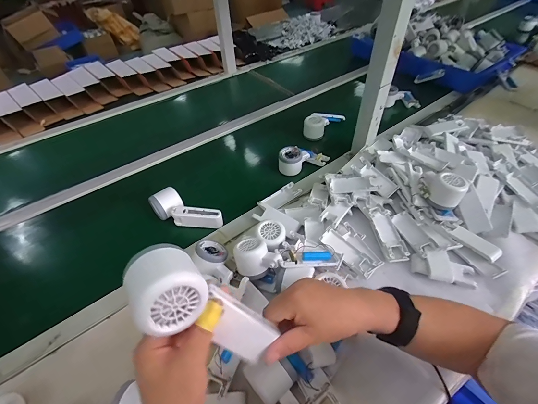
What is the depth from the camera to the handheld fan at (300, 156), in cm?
72.1
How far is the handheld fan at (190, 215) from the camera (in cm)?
59.4
